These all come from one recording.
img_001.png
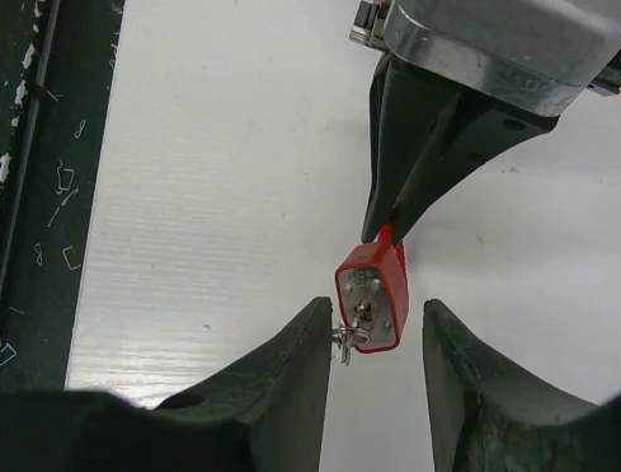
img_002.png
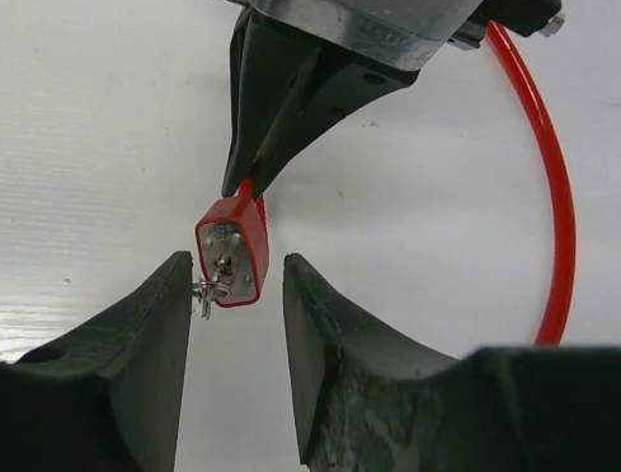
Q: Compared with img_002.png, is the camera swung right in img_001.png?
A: no
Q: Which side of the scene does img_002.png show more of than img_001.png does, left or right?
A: right
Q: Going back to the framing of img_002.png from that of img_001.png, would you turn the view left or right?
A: right
